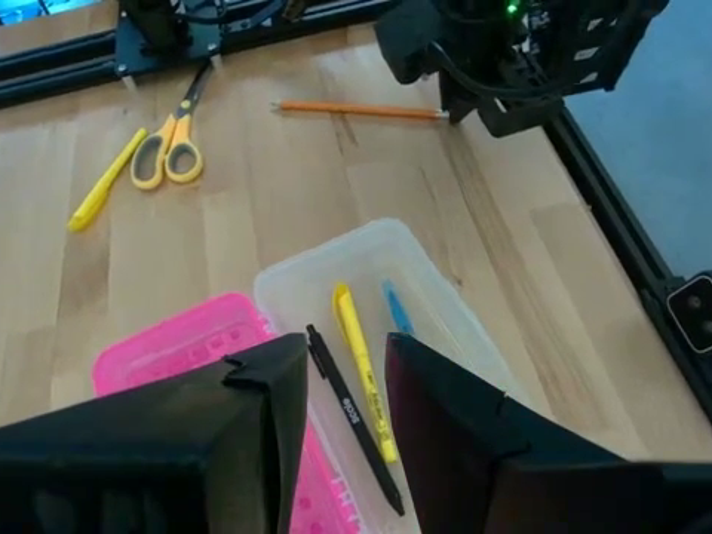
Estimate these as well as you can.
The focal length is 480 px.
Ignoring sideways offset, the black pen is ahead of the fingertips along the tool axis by 22.0 centimeters.
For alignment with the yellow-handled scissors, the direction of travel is left.
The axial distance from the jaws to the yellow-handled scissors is 40.7 centimeters.
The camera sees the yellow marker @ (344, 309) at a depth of 36.9 centimeters.
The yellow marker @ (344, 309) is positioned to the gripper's right.
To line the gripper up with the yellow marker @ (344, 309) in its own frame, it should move 3.3 centimeters to the right and 9.8 centimeters down.
